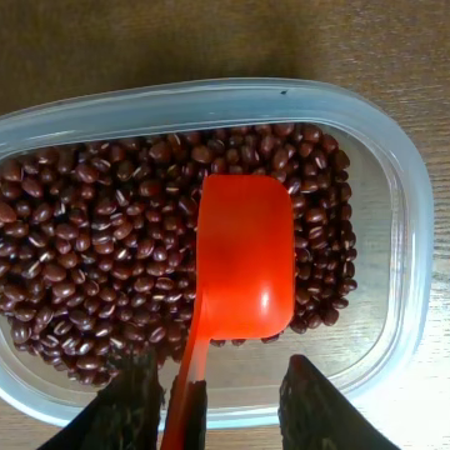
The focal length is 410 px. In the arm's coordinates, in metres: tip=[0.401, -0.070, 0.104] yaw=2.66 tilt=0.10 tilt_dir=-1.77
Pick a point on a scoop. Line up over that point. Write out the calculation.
Scoop: pixel (244, 244)
Going straight down, the gripper lands at: (228, 303)
Offset right in the image ≈ 0.005 m
Offset up in the image ≈ 0.017 m
Image right, in the arm's axes = (cos(yaw), sin(yaw)) = (cos(2.66), sin(2.66)) = (-0.886, 0.463)
Image up, in the arm's axes = (-sin(yaw), cos(yaw)) = (-0.463, -0.886)
Move = offset right * image right + offset up * image up = 0.005 * (-0.886, 0.463) + 0.017 * (-0.463, -0.886) = (-0.012, -0.013) m
Target = tip + move = (0.401, -0.070) + (-0.012, -0.013) = (0.389, -0.083) m
Length of the move = sqrt((-0.012)^2 + (-0.013)^2) = 0.018 m
Lined up already (within 0.02 m)? 0.018 < 0.02, so yes
